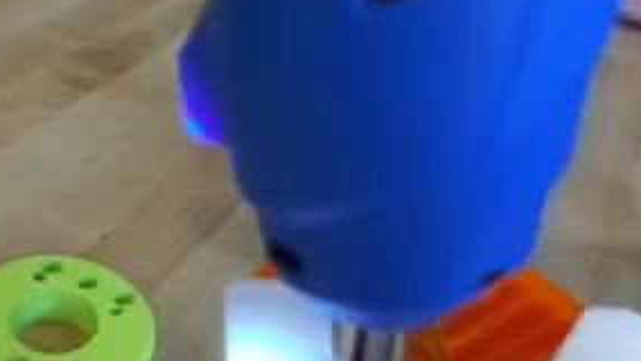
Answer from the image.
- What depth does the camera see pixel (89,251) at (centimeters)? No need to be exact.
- Estimated at 42 centimeters.
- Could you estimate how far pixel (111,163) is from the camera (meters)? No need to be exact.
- It's roughly 0.49 meters from the lens.
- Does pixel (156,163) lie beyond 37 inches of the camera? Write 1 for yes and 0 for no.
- 0
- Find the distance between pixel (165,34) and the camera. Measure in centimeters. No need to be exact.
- About 65 centimeters from the camera.
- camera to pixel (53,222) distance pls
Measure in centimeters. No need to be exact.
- Its depth is about 43 centimeters.
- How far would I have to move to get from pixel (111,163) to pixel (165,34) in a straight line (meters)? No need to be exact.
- Around 0.19 meters, point to point.
